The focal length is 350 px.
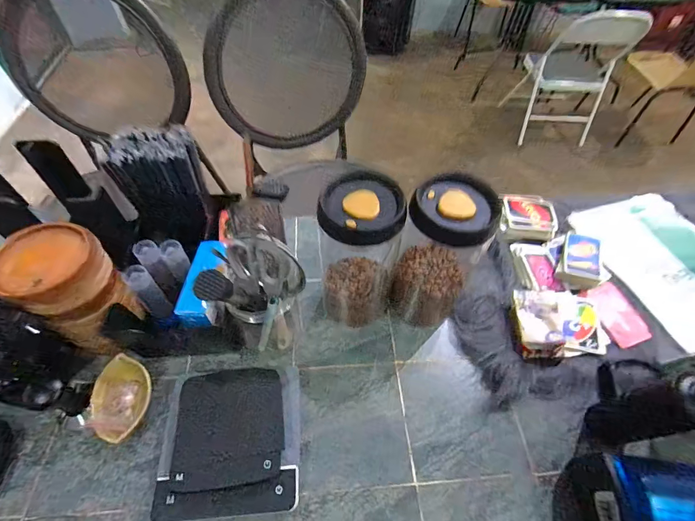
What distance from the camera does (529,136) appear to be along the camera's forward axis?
2213 mm

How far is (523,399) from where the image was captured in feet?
1.51

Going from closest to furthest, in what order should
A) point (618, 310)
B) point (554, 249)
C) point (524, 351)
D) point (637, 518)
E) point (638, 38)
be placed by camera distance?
point (637, 518) → point (524, 351) → point (618, 310) → point (554, 249) → point (638, 38)

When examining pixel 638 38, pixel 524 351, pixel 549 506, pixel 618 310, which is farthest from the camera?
pixel 638 38

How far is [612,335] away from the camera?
1.679ft

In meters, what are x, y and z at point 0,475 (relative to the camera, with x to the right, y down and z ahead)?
(-0.408, 0.253, 0.406)

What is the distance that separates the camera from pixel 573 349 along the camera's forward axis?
49.5cm

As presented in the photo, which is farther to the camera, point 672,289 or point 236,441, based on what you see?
point 672,289

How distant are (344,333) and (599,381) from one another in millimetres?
360

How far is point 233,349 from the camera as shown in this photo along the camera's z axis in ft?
1.64

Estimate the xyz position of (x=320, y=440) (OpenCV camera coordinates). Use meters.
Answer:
(-0.035, 0.230, 0.439)

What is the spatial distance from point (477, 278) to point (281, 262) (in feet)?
1.14

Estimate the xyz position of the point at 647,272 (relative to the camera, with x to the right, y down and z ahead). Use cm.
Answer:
(52.8, 2.2, 60.8)

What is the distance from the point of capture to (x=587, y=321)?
514mm

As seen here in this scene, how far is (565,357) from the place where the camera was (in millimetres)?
489

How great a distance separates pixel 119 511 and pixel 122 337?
0.20m

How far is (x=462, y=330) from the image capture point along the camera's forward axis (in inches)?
20.39

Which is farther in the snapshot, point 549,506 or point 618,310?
point 618,310

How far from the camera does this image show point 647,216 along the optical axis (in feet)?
2.21

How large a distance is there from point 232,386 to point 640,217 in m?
0.80

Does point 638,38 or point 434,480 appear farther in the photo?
point 638,38

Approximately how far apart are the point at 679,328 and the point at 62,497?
0.86 metres

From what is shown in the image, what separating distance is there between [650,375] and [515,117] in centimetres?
220.6
